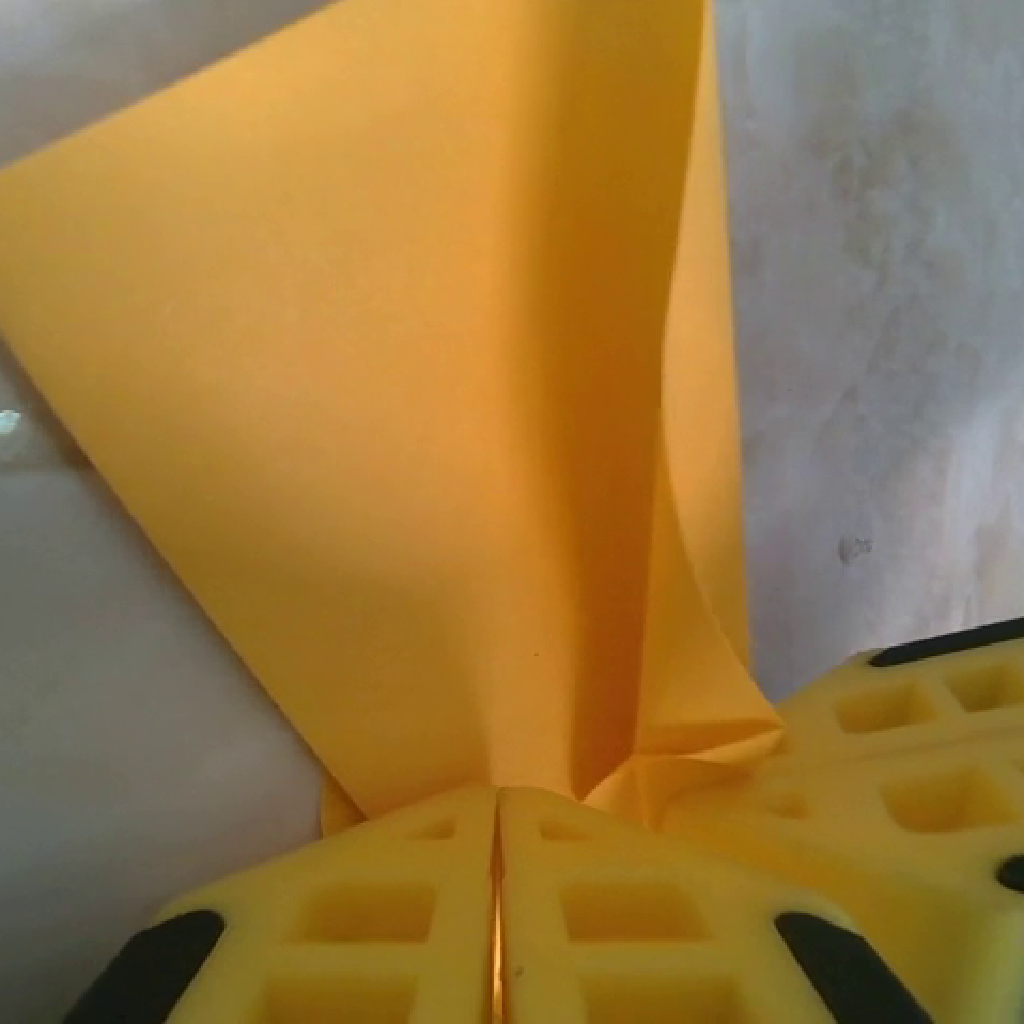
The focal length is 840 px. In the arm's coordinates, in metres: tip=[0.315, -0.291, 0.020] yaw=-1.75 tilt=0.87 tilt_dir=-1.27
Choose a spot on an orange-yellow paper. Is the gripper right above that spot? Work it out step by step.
Orange-yellow paper: pixel (370, 302)
Spot straight below the gripper: (500, 825)
Gap right in the image: about -0.016 m
Gap up in the image: about 0.056 m
Image right, in the arm's axes = (cos(yaw), sin(yaw)) = (cos(-1.75), sin(-1.75)) = (-0.178, -0.984)
Image up, in the arm's axes = (-sin(yaw), cos(yaw)) = (0.984, -0.178)
Move = gap right * image right + gap up * image up = -0.016 * (-0.178, -0.984) + 0.056 * (0.984, -0.178) = (0.058, 0.006) m
New position = tip + move = (0.315, -0.291) + (0.058, 0.006) = (0.373, -0.285) m
Distance to move = sqrt(0.058^2 + 0.006^2) = 0.058 m
Lined up (within 0.02 m)? 0.058 >= 0.02, so no
